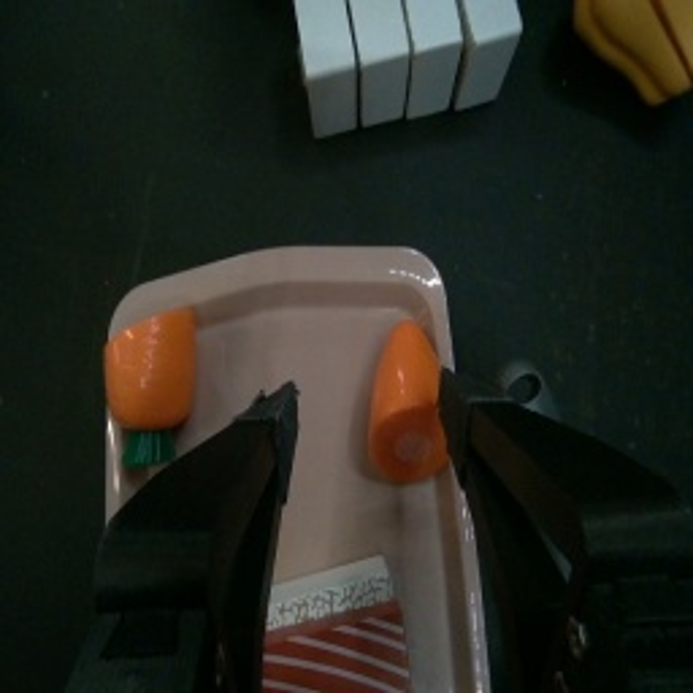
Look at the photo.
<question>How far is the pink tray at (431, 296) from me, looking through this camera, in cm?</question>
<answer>about 17.9 cm</answer>
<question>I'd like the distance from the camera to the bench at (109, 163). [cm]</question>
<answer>about 20.5 cm</answer>
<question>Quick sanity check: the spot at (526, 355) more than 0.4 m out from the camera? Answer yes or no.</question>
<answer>no</answer>
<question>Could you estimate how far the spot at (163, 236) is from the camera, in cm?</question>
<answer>about 19.7 cm</answer>
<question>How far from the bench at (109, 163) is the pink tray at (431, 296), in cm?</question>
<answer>about 16.1 cm</answer>
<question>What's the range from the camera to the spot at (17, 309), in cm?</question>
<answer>about 19.5 cm</answer>
